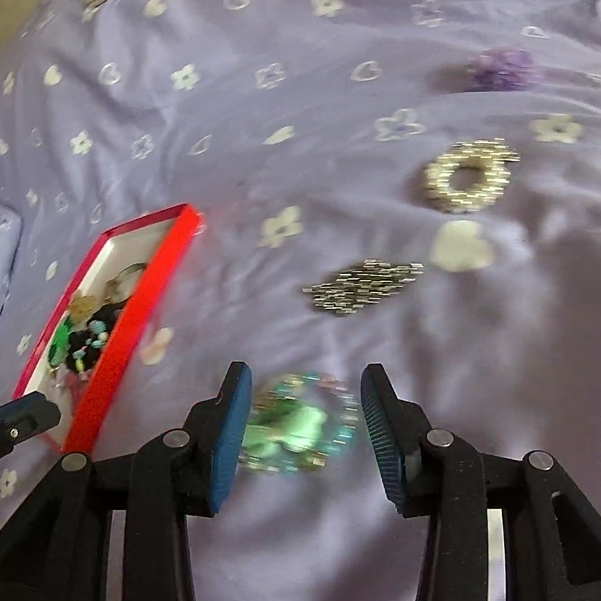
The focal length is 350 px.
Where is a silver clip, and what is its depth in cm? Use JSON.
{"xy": [362, 286], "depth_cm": 21.5}
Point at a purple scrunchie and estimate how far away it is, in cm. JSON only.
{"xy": [503, 69], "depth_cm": 24.5}
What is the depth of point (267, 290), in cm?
25.4
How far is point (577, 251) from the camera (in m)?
0.149
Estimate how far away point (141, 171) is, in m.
0.516
